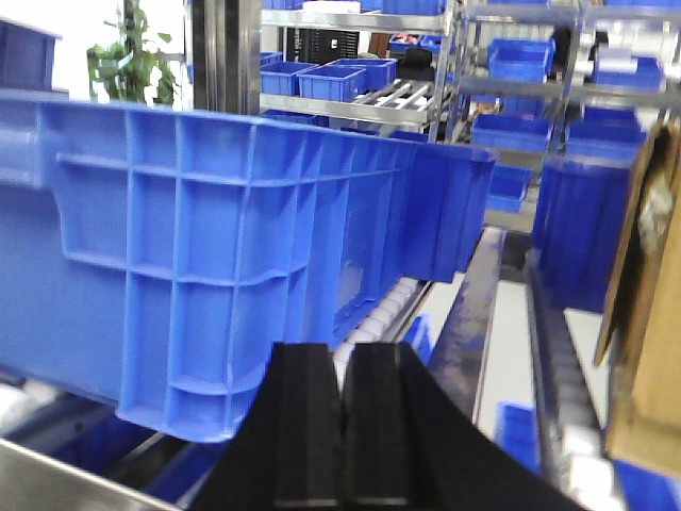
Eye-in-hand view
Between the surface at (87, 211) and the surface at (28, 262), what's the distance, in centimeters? 5.5
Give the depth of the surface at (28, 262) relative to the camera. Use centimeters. 29.6
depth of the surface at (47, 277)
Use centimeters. 29.3
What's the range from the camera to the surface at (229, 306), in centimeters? 26.3
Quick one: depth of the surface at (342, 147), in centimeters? 34.2
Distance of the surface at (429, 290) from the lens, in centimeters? 71.9
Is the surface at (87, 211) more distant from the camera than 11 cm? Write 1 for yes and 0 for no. 1
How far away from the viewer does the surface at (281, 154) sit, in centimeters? 26.3
